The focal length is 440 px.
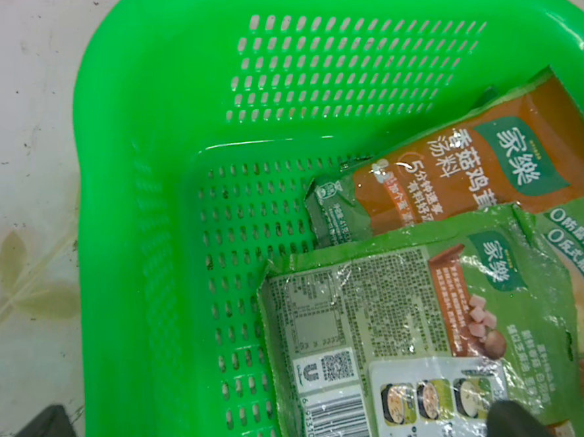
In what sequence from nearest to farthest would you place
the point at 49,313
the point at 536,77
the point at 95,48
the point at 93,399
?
the point at 93,399 < the point at 95,48 < the point at 49,313 < the point at 536,77

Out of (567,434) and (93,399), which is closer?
(93,399)

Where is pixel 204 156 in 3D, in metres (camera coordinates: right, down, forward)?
(-0.049, -0.033, 0.244)

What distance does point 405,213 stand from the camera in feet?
0.78

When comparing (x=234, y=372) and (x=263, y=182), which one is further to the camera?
(x=263, y=182)

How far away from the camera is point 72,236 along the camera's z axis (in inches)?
8.63

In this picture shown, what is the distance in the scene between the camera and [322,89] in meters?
0.24

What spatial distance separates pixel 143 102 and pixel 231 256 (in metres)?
0.10

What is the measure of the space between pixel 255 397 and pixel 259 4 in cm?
17.1

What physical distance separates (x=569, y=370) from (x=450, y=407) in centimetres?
5.8

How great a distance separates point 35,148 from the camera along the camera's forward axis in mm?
224

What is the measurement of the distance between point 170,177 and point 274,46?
0.08 m

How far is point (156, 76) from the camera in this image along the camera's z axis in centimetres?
17.1

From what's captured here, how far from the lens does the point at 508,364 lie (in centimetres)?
21.5

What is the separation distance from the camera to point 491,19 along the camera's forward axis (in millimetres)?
222

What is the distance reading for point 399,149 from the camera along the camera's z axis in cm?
24.5

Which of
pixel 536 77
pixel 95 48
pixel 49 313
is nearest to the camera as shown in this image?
pixel 95 48

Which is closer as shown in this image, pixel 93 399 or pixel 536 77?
pixel 93 399

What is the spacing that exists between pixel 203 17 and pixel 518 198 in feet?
0.57

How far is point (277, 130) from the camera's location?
25.3 centimetres

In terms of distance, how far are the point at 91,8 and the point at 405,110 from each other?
0.20 metres

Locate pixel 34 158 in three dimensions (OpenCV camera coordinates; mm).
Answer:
(-133, -30, 223)

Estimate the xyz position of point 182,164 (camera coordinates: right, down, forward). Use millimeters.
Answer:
(-59, -28, 234)
